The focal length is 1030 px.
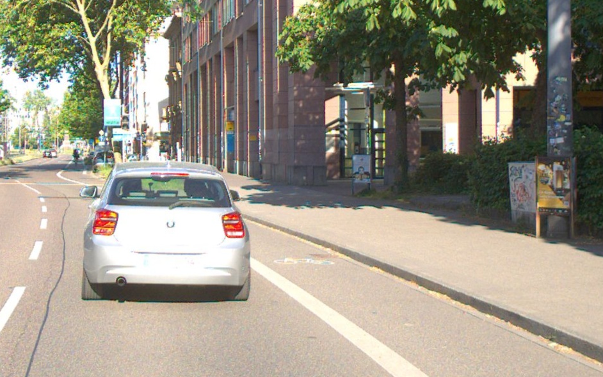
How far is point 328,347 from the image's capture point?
837 cm

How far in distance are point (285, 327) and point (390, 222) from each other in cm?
1162

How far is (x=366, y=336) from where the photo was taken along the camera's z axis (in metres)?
8.92

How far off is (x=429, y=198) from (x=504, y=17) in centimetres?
515

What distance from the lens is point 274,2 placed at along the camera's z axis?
4543 centimetres

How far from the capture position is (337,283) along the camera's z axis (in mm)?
12661

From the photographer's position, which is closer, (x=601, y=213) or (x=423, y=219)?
(x=601, y=213)

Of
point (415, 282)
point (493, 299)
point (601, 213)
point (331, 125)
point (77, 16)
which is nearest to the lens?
point (493, 299)

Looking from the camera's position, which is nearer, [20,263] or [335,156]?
[20,263]

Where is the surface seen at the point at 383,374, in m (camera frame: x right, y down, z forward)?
(0.58, 1.26, 7.56)

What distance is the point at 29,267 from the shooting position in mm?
13508

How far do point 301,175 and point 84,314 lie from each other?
31514mm

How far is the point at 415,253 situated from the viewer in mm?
15207

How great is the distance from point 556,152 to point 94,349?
10732 mm

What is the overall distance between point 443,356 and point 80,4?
56767mm

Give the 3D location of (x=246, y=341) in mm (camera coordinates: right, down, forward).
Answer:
(-462, 1212, 8636)

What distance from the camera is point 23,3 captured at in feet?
197

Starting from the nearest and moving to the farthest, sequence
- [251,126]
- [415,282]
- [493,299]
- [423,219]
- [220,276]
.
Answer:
[220,276]
[493,299]
[415,282]
[423,219]
[251,126]

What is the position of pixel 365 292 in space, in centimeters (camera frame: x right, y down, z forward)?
(71, 112, 1195)

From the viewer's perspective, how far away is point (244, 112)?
57.7 meters

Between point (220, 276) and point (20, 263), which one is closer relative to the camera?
point (220, 276)

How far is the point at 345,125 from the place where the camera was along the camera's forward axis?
160 feet

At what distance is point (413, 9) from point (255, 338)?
11.7 meters
